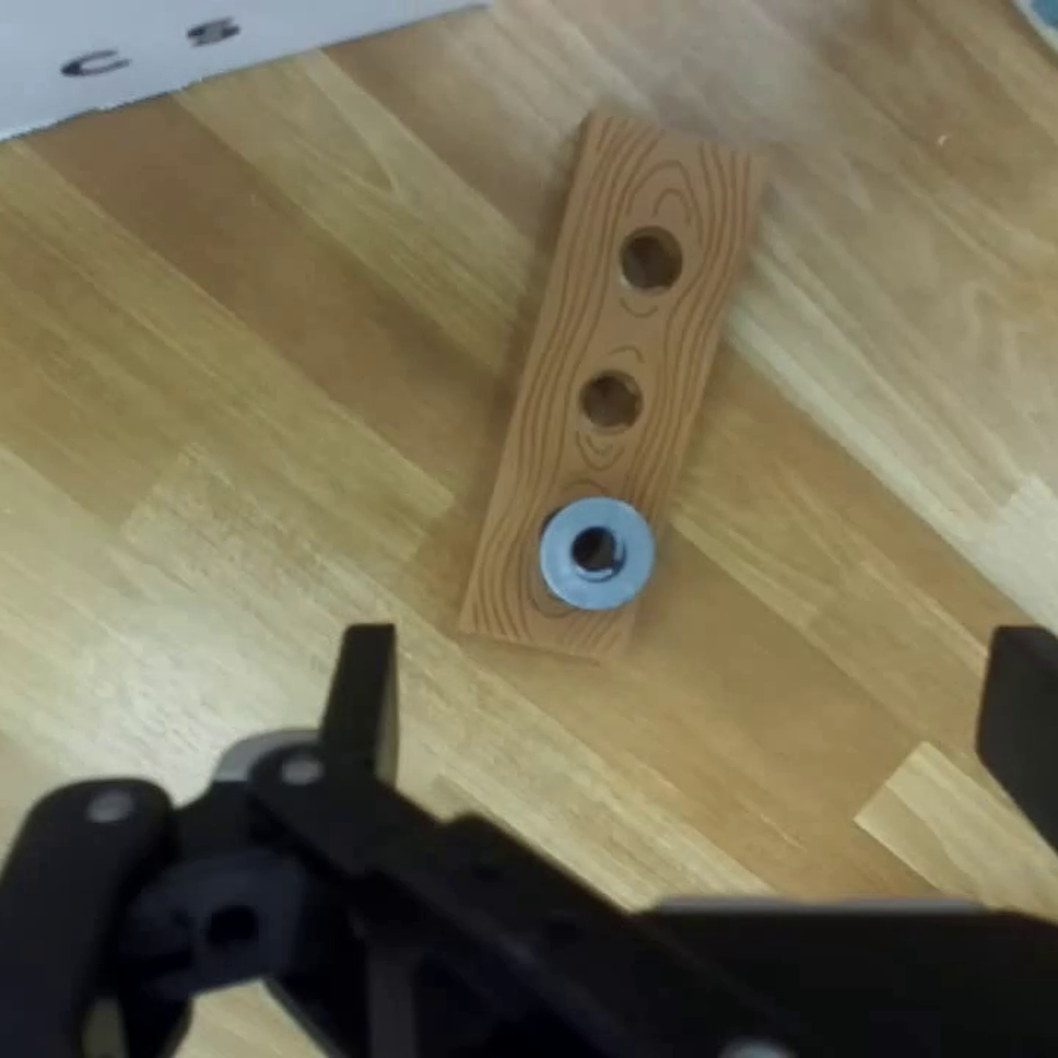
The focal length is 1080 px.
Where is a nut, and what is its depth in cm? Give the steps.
Pixel: (565, 560)
Edge pixels: (540, 553), (654, 553)
Span in the image = 654 - 540 = 114 px
Actual span: about 2.6 cm
Depth = focal length * actual span / span in the image = 1080 * 2.6 / 114 = 24.6 cm
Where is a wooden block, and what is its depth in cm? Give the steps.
Pixel: (632, 331)
Edge pixels: (521, 366), (698, 411)
Span in the image = sqrt((698 - 521)^2 + (411 - 366)^2) = 183 px
Actual span: about 4.1 cm
Depth = focal length * actual span / span in the image = 1080 * 4.1 / 183 = 24.2 cm
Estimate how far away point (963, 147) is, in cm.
23.8
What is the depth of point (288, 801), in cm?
10.9
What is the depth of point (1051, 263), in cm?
24.6
